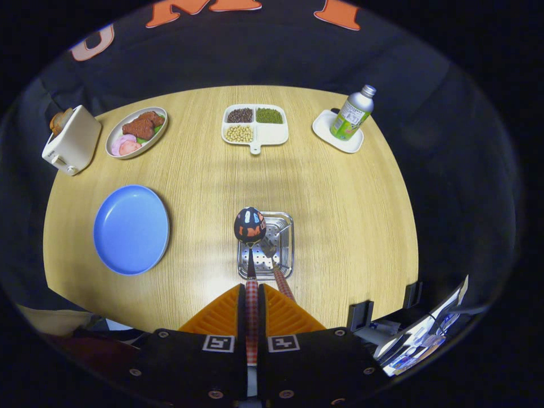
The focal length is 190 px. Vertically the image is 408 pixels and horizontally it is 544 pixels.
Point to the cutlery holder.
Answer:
(266, 245)

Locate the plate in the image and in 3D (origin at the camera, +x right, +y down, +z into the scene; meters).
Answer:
(131, 229), at (-0.291, 0.058, 0.304)

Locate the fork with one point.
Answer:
(276, 266)

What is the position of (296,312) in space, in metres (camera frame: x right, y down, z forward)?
(0.017, 0.074, 0.093)

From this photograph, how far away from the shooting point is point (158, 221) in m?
0.31

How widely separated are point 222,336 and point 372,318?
404 millimetres

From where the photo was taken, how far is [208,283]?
0.960ft

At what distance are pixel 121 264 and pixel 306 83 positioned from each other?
2.871 feet

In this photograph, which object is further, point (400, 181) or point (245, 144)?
point (400, 181)

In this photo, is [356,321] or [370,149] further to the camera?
[370,149]

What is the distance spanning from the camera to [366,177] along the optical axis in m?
0.41

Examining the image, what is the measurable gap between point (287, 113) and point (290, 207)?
1.028 ft

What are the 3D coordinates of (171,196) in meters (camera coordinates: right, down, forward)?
(-0.207, -0.019, 0.345)

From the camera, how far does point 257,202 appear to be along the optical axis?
35.9 centimetres

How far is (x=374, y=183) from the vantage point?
40.3 cm

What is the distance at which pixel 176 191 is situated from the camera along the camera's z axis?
0.35 m

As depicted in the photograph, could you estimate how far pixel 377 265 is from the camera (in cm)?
33.5

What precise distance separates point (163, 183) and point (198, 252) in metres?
0.19

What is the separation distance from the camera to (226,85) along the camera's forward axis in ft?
1.84

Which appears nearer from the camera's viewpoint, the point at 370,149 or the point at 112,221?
the point at 112,221
